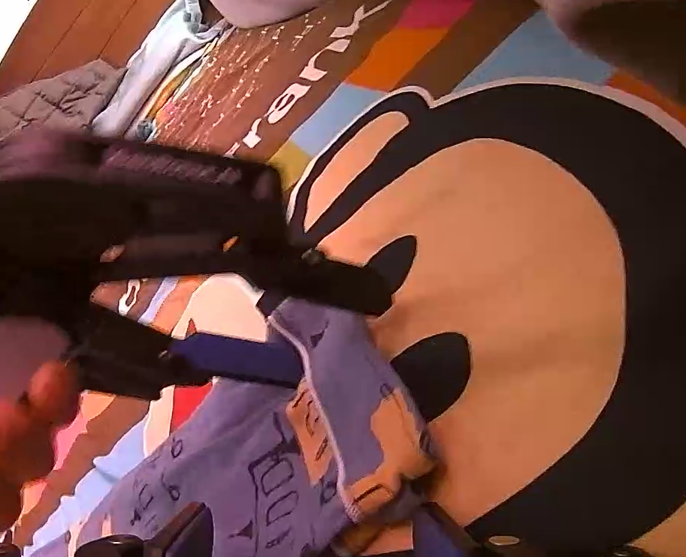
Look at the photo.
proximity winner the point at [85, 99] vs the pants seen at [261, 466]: pants seen at [261, 466]
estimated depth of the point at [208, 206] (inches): 5.5
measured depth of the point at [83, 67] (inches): 60.8
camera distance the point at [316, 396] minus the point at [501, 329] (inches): 1.1
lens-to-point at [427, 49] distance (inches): 12.4
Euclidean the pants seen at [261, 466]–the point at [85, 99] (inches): 62.1
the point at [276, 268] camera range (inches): 6.6
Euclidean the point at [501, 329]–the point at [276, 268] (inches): 2.8
